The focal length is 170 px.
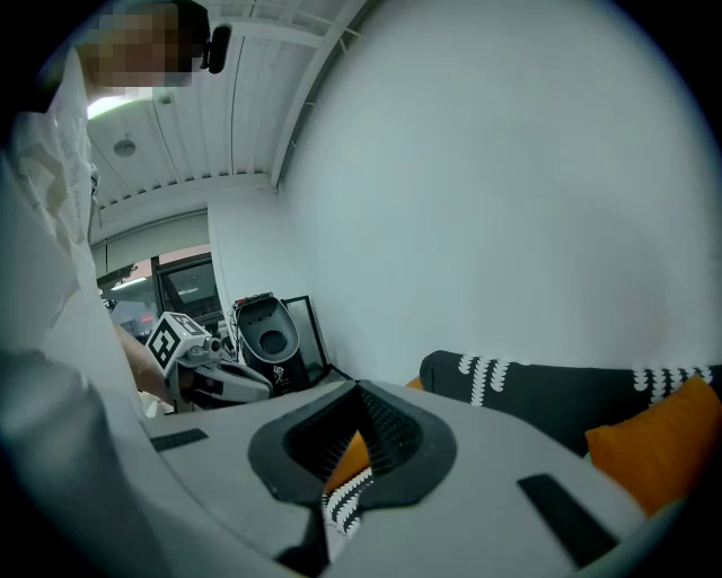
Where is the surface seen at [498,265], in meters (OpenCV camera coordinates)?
(0.451, -0.090, 0.464)

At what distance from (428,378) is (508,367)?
0.316m

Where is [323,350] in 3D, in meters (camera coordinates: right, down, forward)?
(-0.420, 0.652, 1.870)

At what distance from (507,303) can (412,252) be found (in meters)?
0.431

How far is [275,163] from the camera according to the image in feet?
5.054

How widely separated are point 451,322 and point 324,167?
4.488 ft

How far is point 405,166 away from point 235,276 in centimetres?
187.7

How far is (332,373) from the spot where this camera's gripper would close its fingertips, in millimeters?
1925

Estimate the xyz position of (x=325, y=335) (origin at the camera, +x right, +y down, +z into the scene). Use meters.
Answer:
(-0.353, 0.435, 1.699)

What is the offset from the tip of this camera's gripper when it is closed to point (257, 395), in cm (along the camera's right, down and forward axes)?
(-12.8, 8.2, 7.9)

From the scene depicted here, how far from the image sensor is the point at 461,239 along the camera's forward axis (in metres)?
0.547

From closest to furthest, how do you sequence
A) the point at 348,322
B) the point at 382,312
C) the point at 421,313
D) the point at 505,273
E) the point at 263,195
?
the point at 505,273, the point at 421,313, the point at 382,312, the point at 348,322, the point at 263,195

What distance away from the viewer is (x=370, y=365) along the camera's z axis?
1173mm

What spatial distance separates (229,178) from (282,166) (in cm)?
67.1

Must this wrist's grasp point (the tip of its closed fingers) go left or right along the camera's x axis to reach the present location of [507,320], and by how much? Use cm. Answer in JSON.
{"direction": "right", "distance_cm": 49.9}

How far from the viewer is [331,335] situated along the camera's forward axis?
5.197ft

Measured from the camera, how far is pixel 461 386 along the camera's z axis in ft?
1.734

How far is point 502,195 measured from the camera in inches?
15.58

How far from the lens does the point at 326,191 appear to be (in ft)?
3.829

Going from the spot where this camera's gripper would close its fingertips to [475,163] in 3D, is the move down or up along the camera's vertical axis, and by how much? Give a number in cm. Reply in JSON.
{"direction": "up", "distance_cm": 49.3}

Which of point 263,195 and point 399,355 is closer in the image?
point 399,355

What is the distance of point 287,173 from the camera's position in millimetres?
1733

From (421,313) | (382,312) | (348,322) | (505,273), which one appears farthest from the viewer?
(348,322)

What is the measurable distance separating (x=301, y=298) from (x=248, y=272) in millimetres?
685

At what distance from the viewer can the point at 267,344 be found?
0.846 metres

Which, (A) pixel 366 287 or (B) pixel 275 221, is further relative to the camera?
(B) pixel 275 221

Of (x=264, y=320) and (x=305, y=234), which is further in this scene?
(x=305, y=234)
